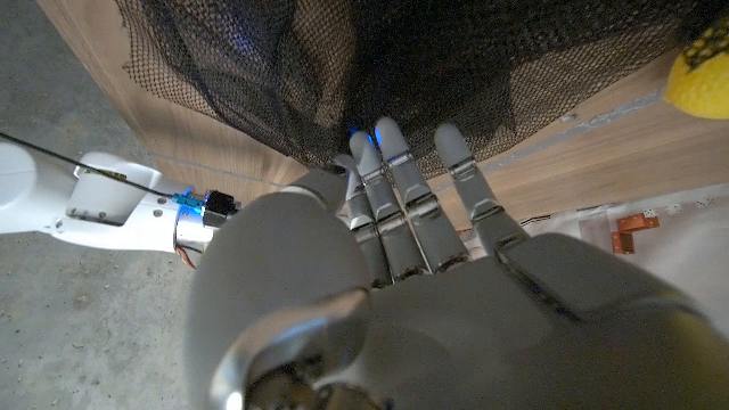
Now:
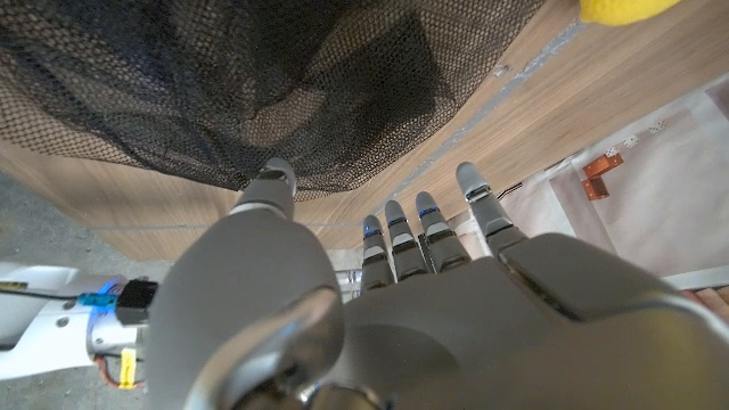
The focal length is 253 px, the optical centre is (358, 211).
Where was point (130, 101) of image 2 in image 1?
[227, 62]
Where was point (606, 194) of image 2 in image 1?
[632, 251]
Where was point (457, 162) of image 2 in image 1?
[495, 181]
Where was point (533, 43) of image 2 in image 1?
[608, 101]
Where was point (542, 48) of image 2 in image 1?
[615, 106]
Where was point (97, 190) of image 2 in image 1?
[170, 124]
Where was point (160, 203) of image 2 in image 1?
[217, 148]
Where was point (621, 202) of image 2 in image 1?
[645, 263]
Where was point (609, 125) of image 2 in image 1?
[656, 188]
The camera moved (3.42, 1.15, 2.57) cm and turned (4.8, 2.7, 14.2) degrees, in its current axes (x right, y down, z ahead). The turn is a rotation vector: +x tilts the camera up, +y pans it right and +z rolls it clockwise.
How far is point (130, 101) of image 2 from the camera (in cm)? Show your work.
Match in image 1: (227, 62)
Lens distortion: small, but non-square pixels can throw off triangulation
Depth ≈ 19.7 cm
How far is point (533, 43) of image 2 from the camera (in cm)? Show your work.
Match in image 1: (608, 101)
Lens distortion: small, but non-square pixels can throw off triangulation
Depth ≈ 22.0 cm
